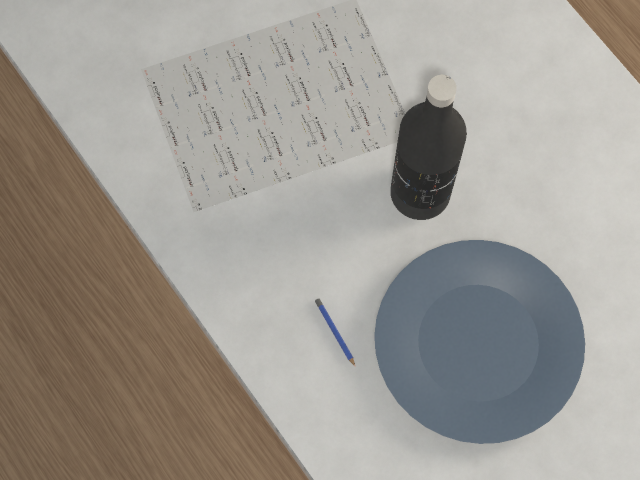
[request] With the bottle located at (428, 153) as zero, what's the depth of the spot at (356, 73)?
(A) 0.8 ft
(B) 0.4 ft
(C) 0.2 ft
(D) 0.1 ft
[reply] A
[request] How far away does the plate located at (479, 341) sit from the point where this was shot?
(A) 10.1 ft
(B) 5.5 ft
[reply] B
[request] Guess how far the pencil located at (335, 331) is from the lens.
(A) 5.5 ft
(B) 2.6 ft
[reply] A
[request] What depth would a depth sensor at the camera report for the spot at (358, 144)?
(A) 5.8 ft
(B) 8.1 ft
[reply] A
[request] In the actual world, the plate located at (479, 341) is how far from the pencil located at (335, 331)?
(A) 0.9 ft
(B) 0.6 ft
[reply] B
